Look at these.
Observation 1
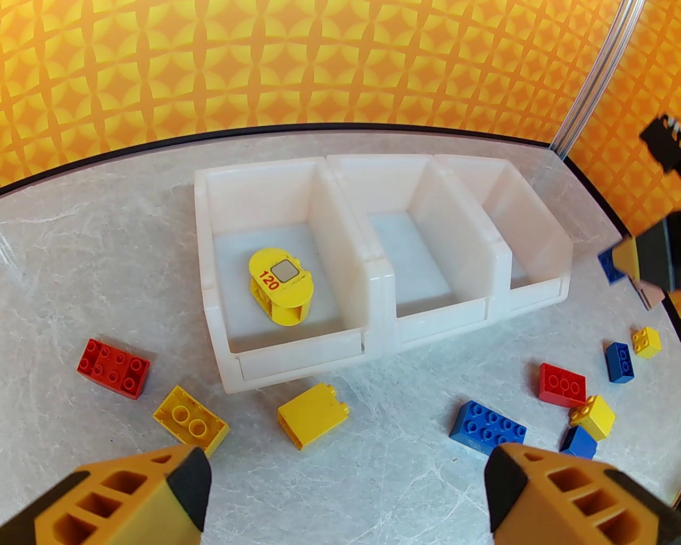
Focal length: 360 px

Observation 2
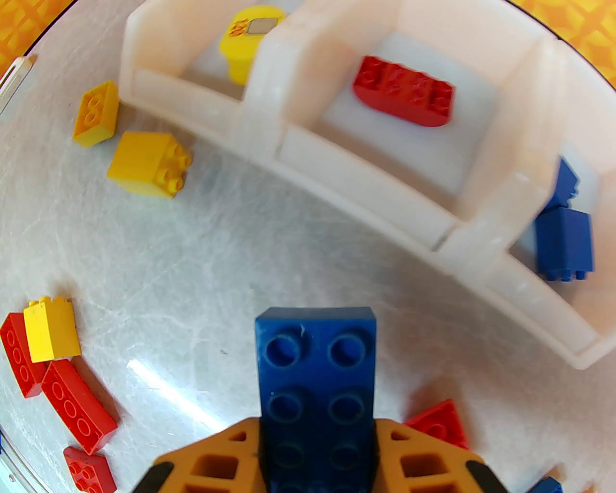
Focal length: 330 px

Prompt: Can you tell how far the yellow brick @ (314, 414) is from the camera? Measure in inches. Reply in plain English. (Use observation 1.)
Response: The depth is 9.2 inches.

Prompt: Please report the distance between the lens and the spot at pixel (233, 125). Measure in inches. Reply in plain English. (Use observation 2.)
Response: The camera is 6.0 inches from the spot at pixel (233, 125).

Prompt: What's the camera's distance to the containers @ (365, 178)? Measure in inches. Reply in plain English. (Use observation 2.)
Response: It's about 5.6 inches away.

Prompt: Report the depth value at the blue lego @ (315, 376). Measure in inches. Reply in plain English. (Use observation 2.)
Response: Somewhere near 3.1 inches.

